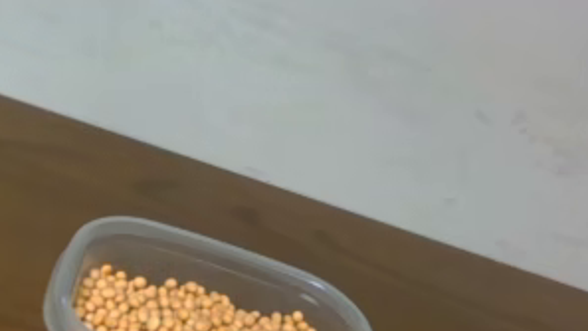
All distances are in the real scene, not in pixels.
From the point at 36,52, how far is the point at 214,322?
0.38 m

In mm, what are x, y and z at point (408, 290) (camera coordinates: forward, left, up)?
(563, -95, -107)

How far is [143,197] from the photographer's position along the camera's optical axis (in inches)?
20.12

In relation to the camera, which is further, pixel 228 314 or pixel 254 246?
pixel 254 246

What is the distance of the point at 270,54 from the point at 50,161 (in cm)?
22.3

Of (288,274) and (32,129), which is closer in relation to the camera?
(288,274)

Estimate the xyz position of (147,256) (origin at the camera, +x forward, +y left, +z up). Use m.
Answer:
(0.333, 0.078, -0.048)

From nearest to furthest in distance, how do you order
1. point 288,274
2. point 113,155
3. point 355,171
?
point 288,274, point 113,155, point 355,171

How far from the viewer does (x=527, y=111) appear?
2.180ft

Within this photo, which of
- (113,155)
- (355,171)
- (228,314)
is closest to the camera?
(228,314)

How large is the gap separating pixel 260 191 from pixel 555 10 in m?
0.30

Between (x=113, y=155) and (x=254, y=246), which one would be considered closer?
(x=254, y=246)

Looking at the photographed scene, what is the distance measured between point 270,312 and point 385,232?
1.072 ft

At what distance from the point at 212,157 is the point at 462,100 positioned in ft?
0.79

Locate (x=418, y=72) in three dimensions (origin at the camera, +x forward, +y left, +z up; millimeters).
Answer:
(633, -110, 83)

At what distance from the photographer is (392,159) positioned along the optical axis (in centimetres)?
66.4

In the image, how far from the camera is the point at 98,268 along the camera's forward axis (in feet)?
1.01

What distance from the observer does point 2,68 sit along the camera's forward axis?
0.57 meters

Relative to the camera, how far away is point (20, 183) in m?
0.46

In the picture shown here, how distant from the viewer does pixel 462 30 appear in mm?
625

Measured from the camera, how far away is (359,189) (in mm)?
672

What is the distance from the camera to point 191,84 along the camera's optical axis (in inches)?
23.78

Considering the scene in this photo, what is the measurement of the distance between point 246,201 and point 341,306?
0.820 feet
